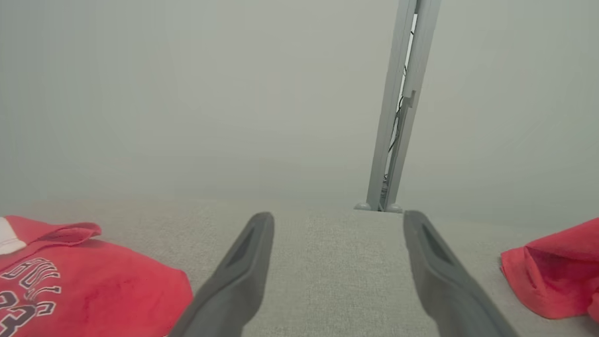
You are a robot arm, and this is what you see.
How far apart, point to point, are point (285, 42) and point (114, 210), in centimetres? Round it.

Roughly 41 cm

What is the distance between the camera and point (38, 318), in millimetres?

Roughly 193 mm

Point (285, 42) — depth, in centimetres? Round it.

Roughly 64 cm

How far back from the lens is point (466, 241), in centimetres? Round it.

Roughly 37 cm

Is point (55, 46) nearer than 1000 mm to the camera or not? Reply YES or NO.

YES

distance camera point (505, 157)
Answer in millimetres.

Roughly 661 mm

